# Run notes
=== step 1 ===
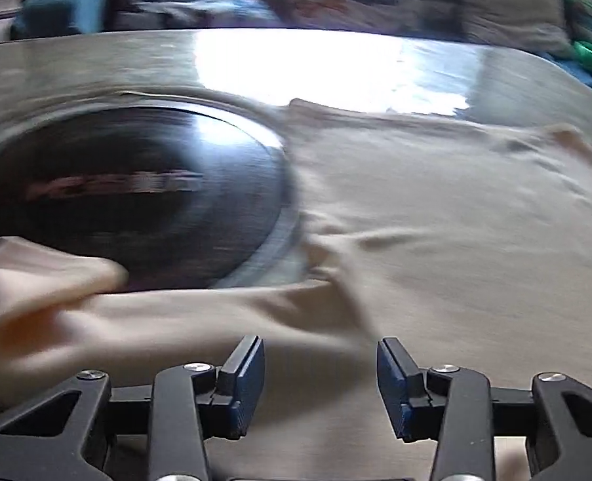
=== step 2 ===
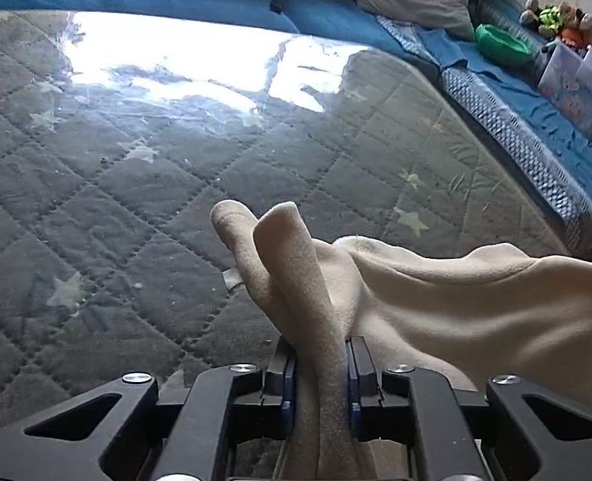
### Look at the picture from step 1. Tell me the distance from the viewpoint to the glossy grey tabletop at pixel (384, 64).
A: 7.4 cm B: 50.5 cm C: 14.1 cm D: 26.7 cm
B

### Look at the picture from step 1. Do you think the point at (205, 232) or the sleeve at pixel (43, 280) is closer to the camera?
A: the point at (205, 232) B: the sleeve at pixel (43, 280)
B

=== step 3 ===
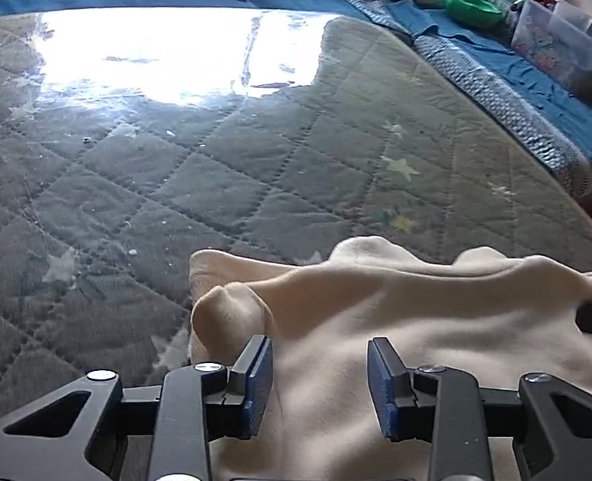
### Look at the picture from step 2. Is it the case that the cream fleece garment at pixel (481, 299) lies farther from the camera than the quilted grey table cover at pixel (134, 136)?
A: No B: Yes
A

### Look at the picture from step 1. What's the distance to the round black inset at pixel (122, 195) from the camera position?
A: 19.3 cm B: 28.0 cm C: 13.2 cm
B

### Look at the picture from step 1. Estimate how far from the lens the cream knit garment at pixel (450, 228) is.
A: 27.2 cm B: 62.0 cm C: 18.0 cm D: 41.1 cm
A

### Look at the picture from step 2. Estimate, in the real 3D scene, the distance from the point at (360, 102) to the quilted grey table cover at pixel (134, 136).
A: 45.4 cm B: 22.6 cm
B

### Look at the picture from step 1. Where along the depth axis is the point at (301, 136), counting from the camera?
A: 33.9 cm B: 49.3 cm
A

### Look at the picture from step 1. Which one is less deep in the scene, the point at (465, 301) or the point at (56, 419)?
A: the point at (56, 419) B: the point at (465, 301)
A

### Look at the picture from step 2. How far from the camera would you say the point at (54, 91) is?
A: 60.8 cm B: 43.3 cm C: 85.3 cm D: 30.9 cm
D

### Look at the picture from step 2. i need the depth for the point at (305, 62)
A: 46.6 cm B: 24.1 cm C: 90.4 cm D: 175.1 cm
A

